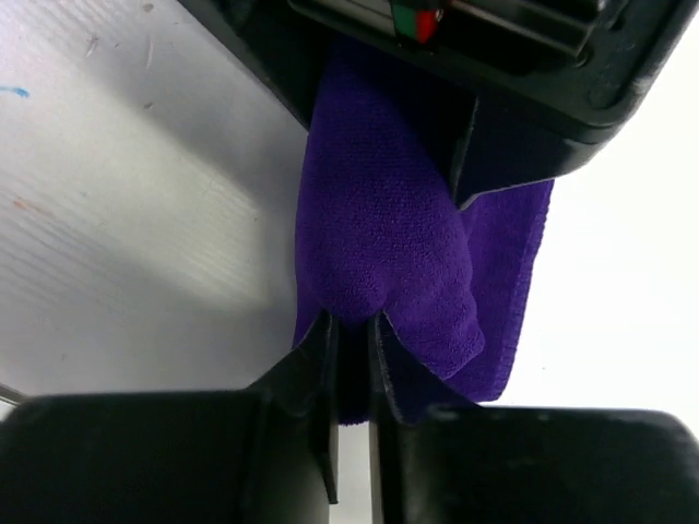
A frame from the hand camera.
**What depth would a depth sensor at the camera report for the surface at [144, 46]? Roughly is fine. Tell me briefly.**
It's about 145 millimetres away.

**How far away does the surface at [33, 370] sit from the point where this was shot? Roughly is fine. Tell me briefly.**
Roughly 148 millimetres from the viewpoint.

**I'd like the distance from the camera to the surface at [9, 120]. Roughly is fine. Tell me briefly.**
I'd say 135 millimetres.

